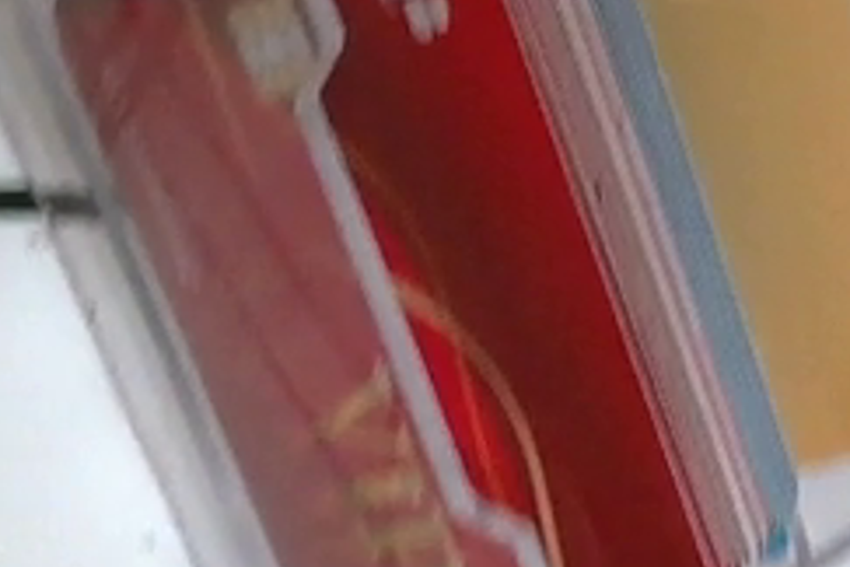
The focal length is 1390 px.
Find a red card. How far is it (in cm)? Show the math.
Location: (431, 92)
Edges: (407, 286), (584, 221)
Span in pixels = √((584 - 407)² + (286 - 221)²) = 189 px
Actual span ≈ 2.0 cm
Depth = focal length · actual span / span in pixels = 1390 · 2.0 / 189 = 14.7 cm
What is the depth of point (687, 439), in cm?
14.9
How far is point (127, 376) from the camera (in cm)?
17.0
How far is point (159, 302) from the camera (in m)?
0.166
